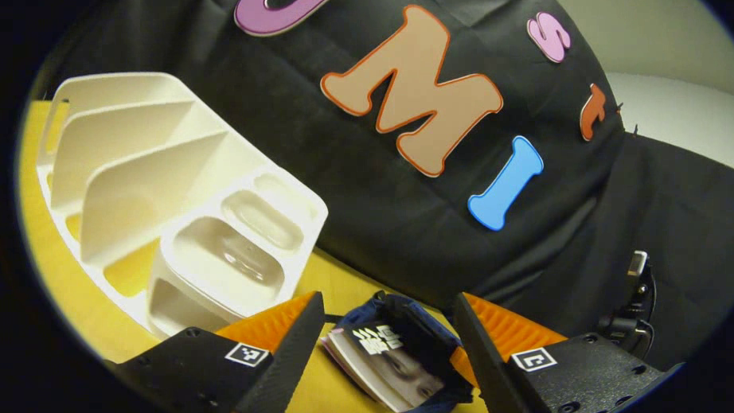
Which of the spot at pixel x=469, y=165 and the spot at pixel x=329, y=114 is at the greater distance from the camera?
The spot at pixel x=469, y=165.
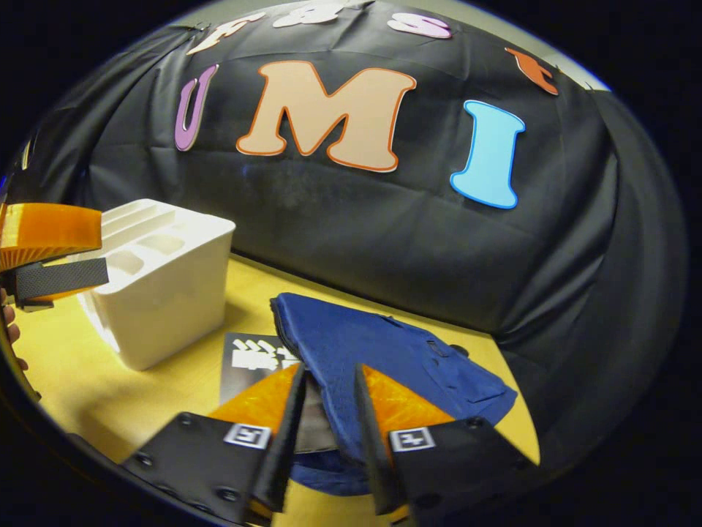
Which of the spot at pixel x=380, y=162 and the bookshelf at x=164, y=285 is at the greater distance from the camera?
The spot at pixel x=380, y=162.
